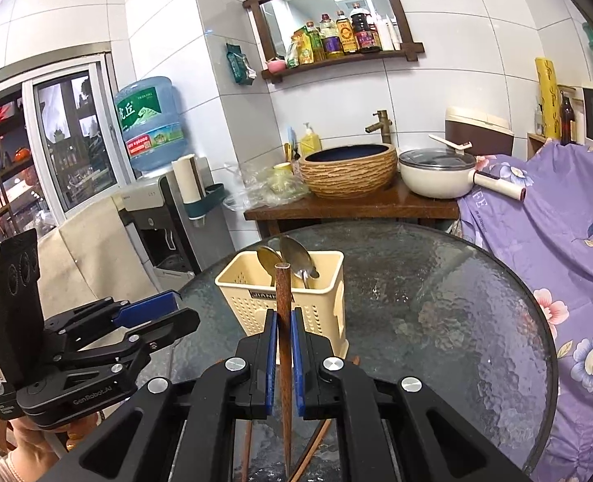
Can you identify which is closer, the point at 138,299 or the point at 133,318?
the point at 133,318

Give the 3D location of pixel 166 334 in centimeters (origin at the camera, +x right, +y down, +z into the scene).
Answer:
(-8.0, 5.7, 13.3)

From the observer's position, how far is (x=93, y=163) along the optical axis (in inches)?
33.33

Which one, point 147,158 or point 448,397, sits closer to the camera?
point 448,397

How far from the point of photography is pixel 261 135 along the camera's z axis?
1.094 meters

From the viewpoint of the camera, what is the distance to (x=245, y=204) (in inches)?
39.16

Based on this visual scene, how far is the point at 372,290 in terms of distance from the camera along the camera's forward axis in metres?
0.443

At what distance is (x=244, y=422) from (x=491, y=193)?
0.821 meters

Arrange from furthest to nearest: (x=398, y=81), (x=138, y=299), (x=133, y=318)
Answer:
(x=138, y=299) → (x=398, y=81) → (x=133, y=318)

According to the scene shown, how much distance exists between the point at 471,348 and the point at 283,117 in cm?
123.3

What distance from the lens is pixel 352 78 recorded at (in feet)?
3.146

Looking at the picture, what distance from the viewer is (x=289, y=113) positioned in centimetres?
115.9

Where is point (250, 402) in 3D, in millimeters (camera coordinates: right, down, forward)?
(-13, 46, 61)

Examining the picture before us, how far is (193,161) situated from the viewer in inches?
31.84

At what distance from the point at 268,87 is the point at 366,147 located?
1.928ft

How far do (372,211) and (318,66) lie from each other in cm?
72.6

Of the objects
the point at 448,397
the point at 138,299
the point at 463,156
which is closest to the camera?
the point at 448,397

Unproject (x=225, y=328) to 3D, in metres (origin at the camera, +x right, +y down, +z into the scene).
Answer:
(-0.130, 0.159, 0.431)

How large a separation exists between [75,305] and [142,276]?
0.382 m

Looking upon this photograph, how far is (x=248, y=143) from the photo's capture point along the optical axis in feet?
3.312

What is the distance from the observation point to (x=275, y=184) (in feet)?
3.212

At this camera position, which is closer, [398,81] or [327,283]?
[327,283]

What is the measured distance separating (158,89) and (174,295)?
0.941 m
